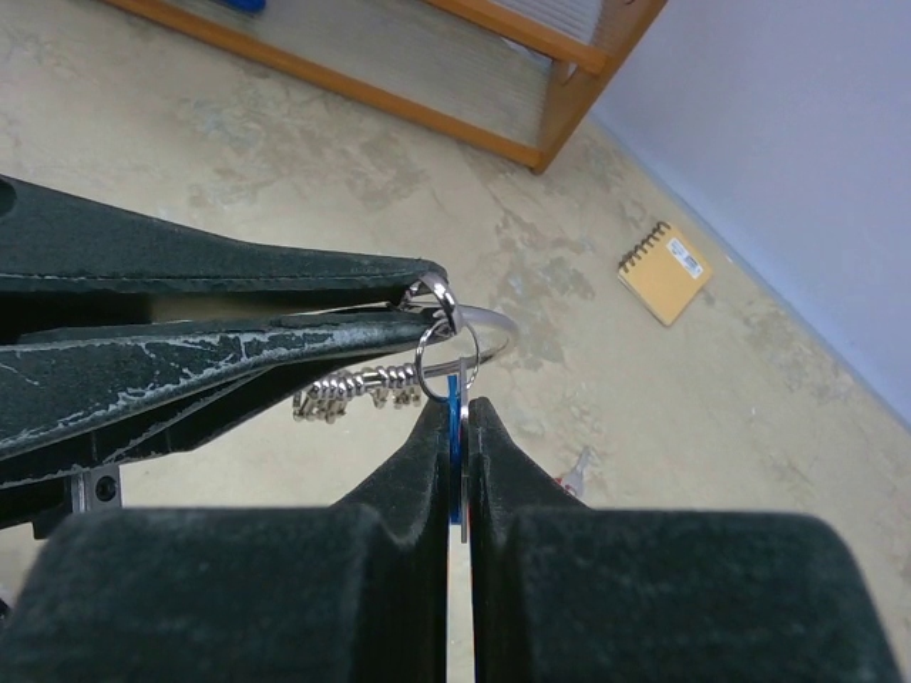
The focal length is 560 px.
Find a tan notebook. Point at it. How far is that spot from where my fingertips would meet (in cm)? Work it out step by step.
Where the fingertips would meet: pixel (460, 408), depth ≈ 15.0 cm
Tan notebook: pixel (662, 271), depth ≈ 61.6 cm
Forward = object depth - fingertip depth = 61.6 - 15.0 = 46.6 cm
Right of the fingertips ≈ 21.9 cm
Down from the fingertips ≈ -10.2 cm
Distance = √(forward² + right² + down²) = √(46.6² + 21.9² + (-10.2)²) = 52.5 cm
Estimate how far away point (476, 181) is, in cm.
59.0
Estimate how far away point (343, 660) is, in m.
0.03
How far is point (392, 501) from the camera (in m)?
0.08
